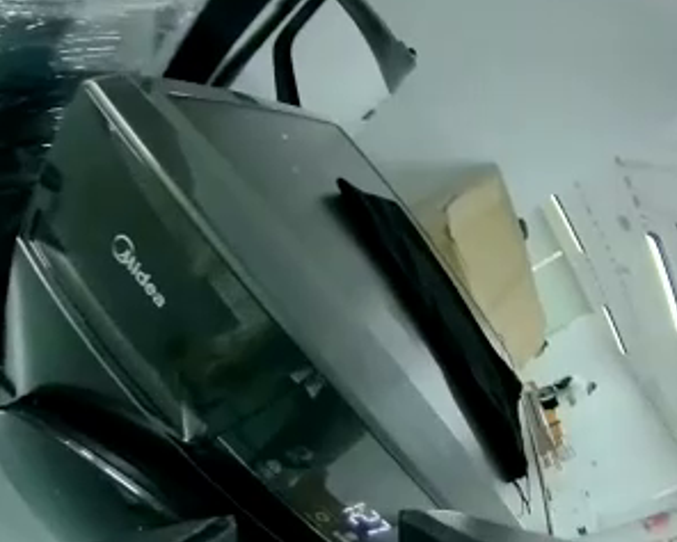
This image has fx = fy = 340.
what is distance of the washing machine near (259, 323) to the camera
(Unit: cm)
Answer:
16.6 cm.
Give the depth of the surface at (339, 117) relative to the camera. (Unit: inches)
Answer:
41.1 in.
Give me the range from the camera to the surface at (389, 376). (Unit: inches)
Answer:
8.2 in.
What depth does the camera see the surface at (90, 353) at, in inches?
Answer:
8.2 in.
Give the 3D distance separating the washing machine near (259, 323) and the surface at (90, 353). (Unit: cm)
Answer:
15.0 cm.
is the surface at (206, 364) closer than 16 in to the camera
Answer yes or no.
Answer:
Yes.
